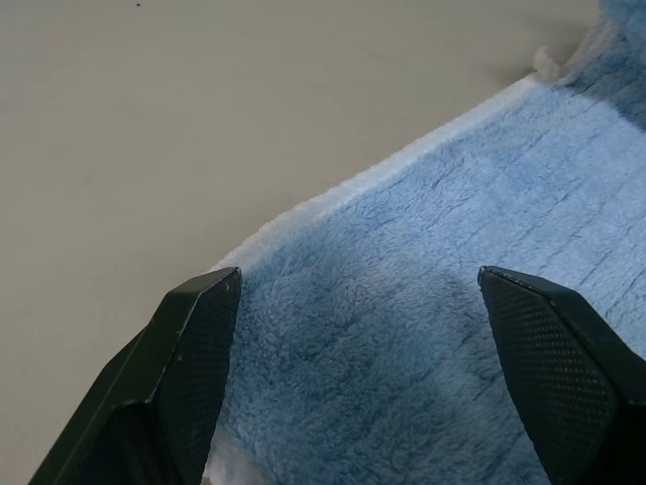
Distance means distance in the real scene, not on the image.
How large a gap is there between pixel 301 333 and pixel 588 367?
60 millimetres

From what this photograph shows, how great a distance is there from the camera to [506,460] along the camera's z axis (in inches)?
3.36

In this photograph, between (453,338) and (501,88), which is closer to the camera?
(453,338)

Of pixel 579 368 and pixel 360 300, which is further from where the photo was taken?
pixel 360 300

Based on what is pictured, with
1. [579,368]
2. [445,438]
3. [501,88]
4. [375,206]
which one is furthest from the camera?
[501,88]

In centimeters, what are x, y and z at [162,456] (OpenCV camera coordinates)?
(-2.5, 3.3, 6.1)

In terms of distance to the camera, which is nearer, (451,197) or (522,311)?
(522,311)

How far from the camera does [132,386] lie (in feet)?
0.19

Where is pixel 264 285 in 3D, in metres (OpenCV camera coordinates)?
(-0.015, 0.011, 0.103)

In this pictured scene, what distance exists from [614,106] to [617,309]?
8.8 centimetres

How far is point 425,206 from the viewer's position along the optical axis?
0.407 feet

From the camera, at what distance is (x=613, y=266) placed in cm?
11.9

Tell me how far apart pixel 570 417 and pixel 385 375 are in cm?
4.0

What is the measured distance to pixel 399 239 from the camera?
11.8cm

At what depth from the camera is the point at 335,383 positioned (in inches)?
3.69

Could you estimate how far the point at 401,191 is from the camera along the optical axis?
12.5 cm

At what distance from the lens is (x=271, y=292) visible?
10.3 centimetres

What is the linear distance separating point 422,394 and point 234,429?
44mm

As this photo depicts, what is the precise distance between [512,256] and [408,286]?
0.118 ft

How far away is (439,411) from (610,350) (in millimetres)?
41

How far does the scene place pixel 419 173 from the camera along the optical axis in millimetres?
129

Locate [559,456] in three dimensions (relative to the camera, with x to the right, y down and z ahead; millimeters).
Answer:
(41, 37, 69)

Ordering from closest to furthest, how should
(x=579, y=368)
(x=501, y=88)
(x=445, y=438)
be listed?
1. (x=579, y=368)
2. (x=445, y=438)
3. (x=501, y=88)
